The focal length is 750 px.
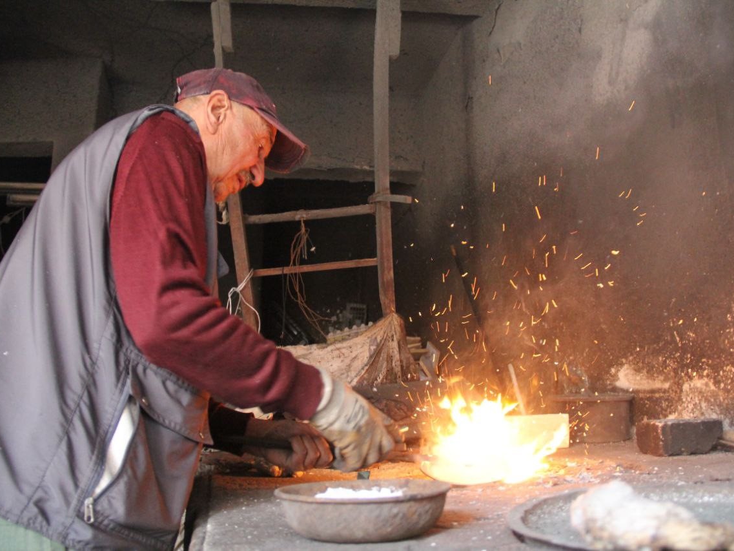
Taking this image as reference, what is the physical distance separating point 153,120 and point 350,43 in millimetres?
4510

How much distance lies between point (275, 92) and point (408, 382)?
3.31 meters

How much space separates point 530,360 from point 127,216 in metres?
3.60

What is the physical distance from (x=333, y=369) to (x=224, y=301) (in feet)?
10.5

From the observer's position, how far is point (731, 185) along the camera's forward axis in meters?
3.00

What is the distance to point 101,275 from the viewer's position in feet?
5.64

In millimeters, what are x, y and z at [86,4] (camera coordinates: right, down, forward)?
(-2048, -1982, 5491)

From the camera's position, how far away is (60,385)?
165 cm

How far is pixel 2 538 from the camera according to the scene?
163 cm

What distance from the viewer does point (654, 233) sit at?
3504 millimetres

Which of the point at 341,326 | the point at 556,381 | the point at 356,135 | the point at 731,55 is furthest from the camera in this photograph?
the point at 341,326

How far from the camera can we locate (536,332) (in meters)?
4.75

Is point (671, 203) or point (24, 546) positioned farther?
point (671, 203)

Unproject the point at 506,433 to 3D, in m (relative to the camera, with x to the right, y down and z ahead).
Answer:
(0.59, 0.66, 3.14)

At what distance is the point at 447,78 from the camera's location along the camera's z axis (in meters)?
6.28

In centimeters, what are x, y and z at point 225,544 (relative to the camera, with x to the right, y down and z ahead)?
(-32, 61, 170)

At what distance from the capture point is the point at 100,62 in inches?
245

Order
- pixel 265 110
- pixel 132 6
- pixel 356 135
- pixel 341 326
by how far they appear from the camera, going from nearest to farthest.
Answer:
pixel 265 110 → pixel 132 6 → pixel 356 135 → pixel 341 326

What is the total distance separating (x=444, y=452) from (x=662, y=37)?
2165 mm

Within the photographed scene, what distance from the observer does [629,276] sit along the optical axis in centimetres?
371

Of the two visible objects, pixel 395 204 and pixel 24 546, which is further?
pixel 395 204

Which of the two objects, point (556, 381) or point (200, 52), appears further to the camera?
point (200, 52)

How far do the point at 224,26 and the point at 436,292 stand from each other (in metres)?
3.05
